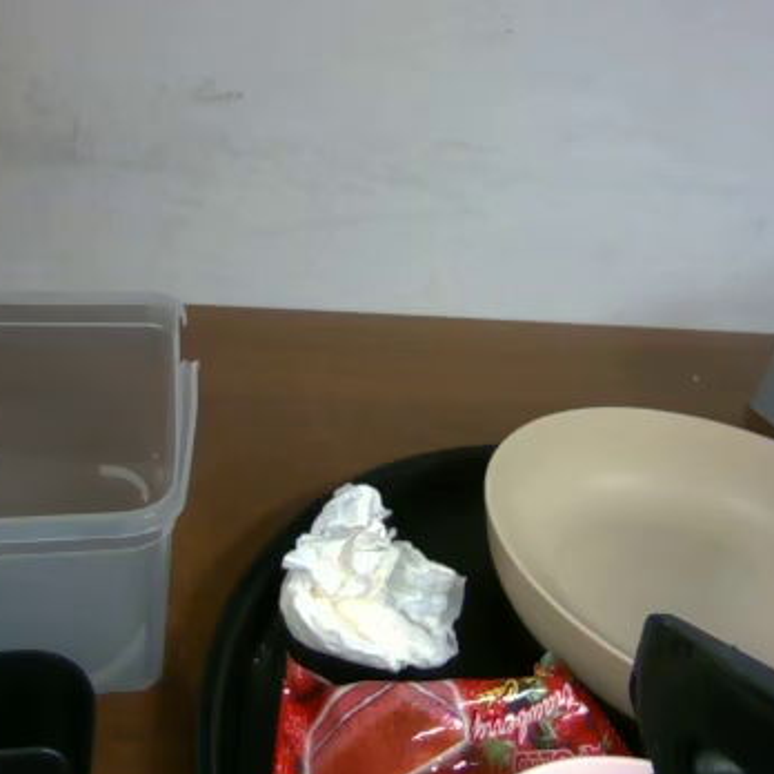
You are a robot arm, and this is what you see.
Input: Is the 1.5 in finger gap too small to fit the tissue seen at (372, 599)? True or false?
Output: True.
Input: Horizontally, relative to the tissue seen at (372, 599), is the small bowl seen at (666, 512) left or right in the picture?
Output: Right.
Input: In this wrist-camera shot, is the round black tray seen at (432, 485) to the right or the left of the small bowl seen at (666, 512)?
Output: Left.
